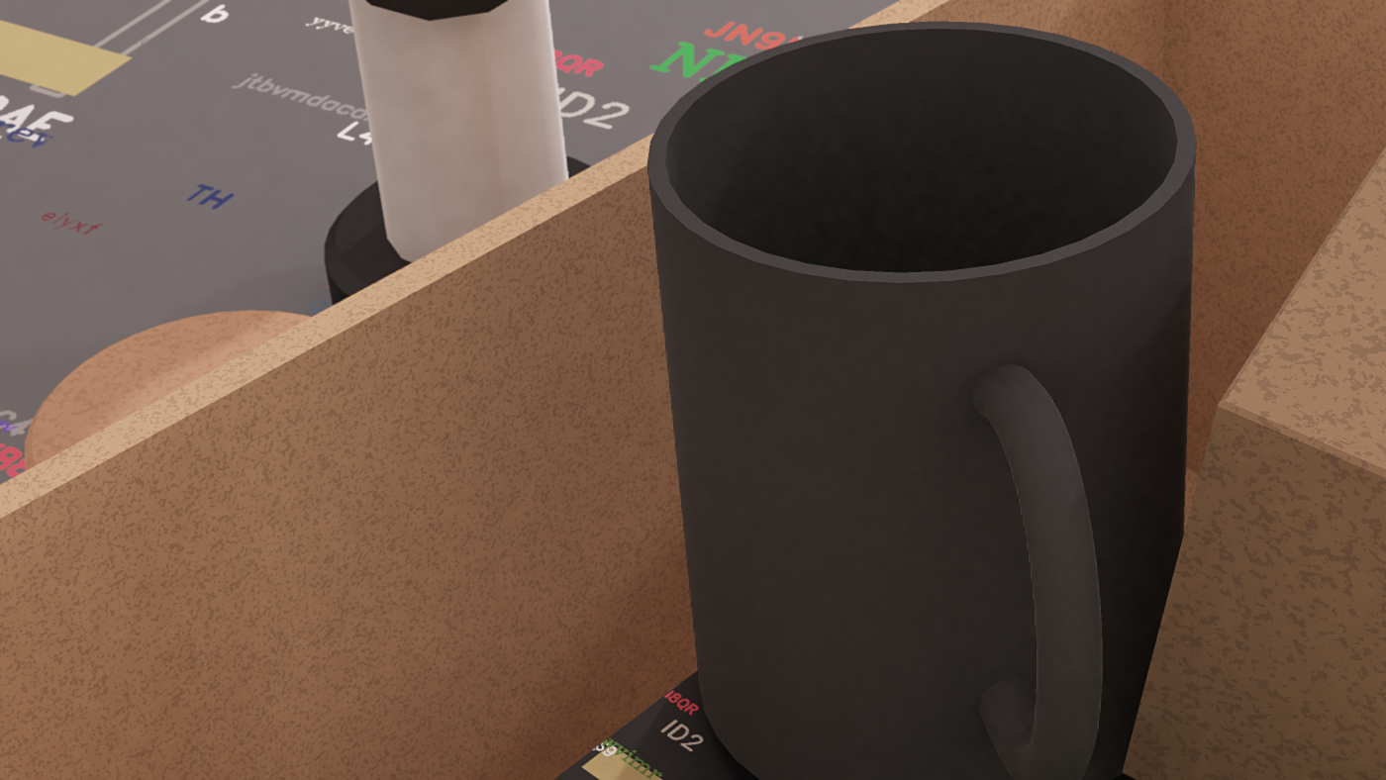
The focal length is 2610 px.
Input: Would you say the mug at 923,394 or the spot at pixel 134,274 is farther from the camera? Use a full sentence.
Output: Ranking the mug at 923,394 and the spot at pixel 134,274 by depth, the farther comes out as the spot at pixel 134,274.
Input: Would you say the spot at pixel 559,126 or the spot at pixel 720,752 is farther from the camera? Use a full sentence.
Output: Ranking the spot at pixel 559,126 and the spot at pixel 720,752 by depth, the farther comes out as the spot at pixel 559,126.
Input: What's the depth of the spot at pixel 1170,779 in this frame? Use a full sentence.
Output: The picture puts the spot at pixel 1170,779 at a depth of 446 millimeters.
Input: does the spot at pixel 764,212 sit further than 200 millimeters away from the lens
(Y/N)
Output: Y
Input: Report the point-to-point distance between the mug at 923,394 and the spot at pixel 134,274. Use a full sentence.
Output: The 3D distance between the mug at 923,394 and the spot at pixel 134,274 comes to 460 millimeters.
